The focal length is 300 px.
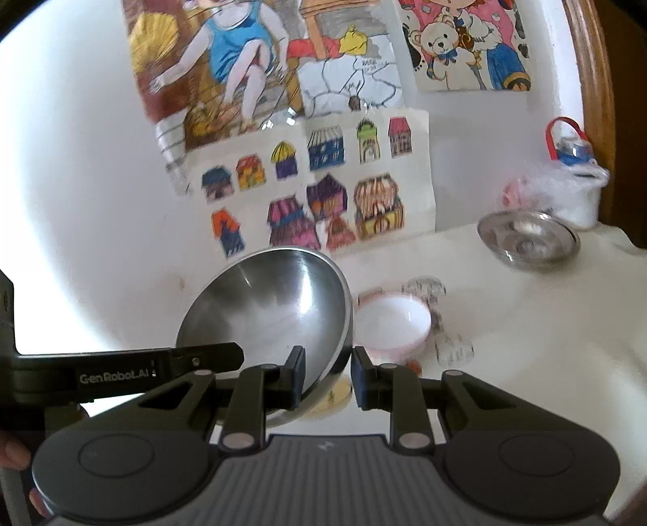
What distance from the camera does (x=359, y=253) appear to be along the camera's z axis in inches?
19.47

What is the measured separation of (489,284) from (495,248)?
5.7 cm

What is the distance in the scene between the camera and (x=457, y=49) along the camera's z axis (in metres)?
0.34

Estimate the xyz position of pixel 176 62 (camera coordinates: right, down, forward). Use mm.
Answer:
(-211, -306, 297)

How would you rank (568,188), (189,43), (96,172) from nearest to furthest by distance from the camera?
(189,43) < (568,188) < (96,172)

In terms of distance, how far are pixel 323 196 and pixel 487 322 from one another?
0.29 meters

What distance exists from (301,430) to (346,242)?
31.5cm

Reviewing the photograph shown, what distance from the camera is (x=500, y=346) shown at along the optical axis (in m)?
0.27

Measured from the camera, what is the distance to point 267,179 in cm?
41.7

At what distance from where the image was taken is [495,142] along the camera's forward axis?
0.43 meters

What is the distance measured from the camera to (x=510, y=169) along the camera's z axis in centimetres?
45.7

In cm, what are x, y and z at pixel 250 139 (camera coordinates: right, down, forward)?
(-11.0, -20.2, 38.4)

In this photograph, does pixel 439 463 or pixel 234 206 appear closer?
pixel 439 463

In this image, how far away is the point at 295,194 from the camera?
43.5 cm

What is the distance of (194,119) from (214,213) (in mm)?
151

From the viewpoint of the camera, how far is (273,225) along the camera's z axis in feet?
1.50

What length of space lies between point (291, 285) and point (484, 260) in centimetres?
33.1

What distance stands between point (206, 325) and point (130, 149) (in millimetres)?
374

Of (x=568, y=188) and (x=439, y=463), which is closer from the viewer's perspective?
(x=439, y=463)

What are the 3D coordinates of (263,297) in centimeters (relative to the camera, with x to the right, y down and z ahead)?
(-4.0, 1.0, 18.5)

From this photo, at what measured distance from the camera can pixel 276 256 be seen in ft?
0.61

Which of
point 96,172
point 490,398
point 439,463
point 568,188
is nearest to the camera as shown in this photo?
point 439,463

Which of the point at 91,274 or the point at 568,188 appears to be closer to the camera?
the point at 568,188
